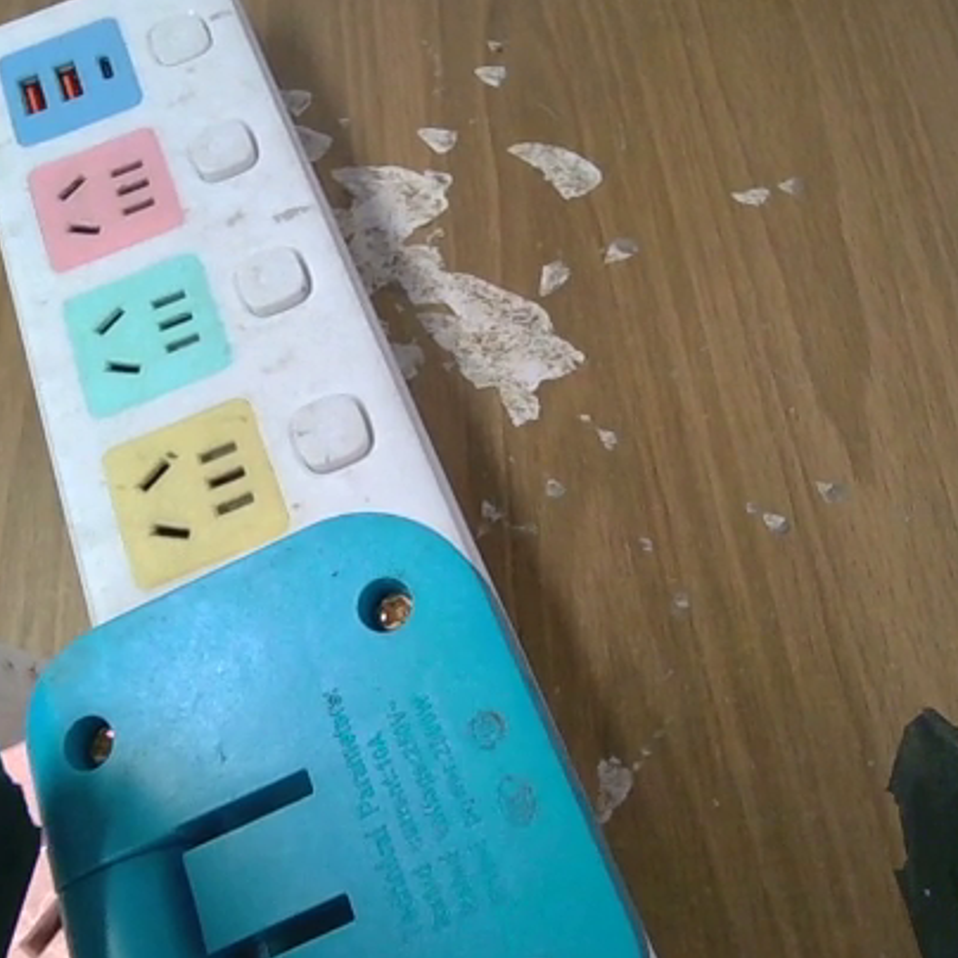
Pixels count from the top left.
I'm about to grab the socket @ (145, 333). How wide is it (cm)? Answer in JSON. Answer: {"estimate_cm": 3.3}
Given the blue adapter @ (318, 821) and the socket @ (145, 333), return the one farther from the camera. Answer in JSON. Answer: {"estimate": "socket"}
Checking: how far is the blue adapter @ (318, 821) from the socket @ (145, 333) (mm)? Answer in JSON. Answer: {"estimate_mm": 146}
